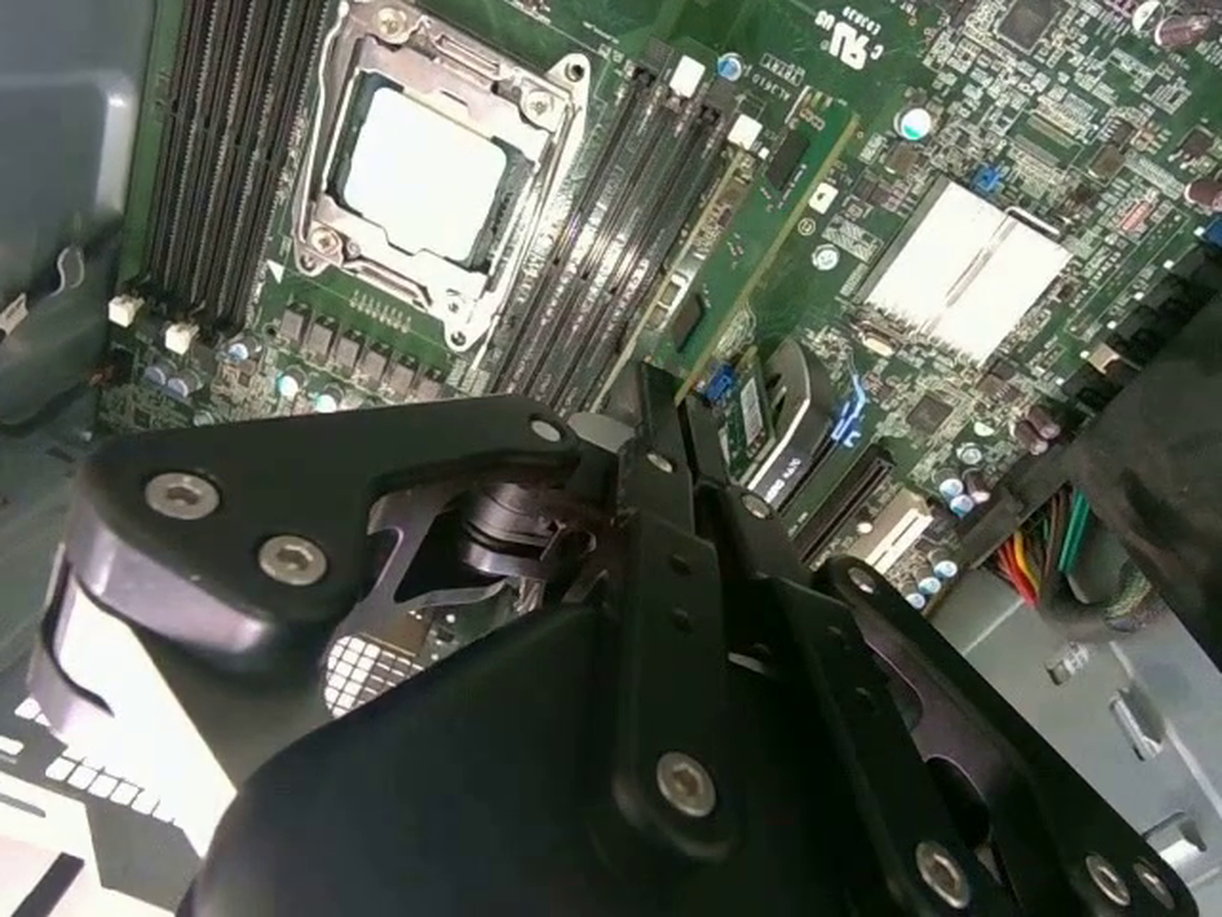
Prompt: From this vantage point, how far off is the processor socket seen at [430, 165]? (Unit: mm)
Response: That's 228 millimeters.

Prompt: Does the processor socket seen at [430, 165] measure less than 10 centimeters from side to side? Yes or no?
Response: yes

